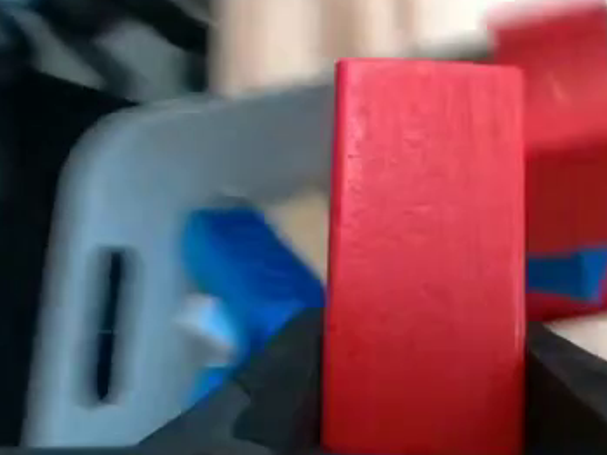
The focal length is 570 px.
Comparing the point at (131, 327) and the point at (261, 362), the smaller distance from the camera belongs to the point at (261, 362).
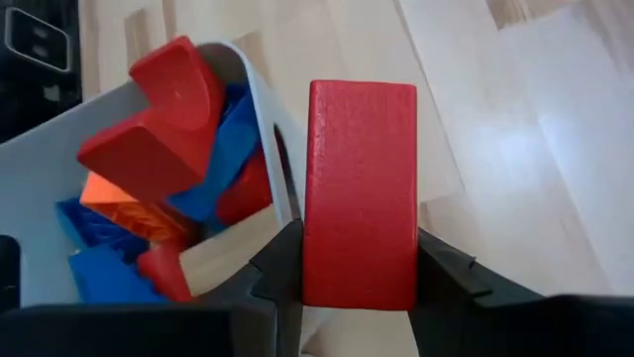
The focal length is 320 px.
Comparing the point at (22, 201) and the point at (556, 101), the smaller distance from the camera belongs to the point at (556, 101).
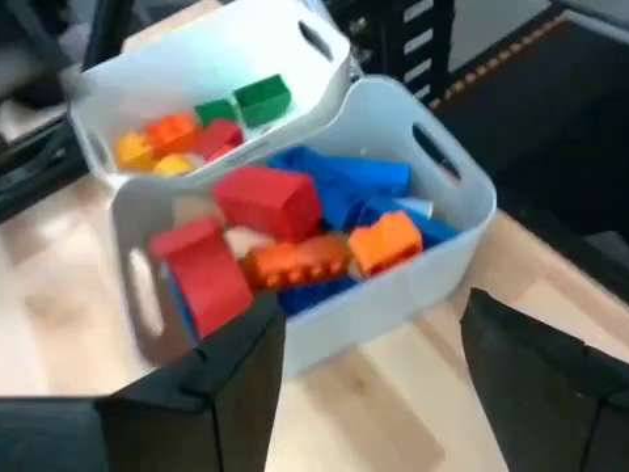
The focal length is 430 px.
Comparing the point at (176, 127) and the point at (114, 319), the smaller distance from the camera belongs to the point at (114, 319).
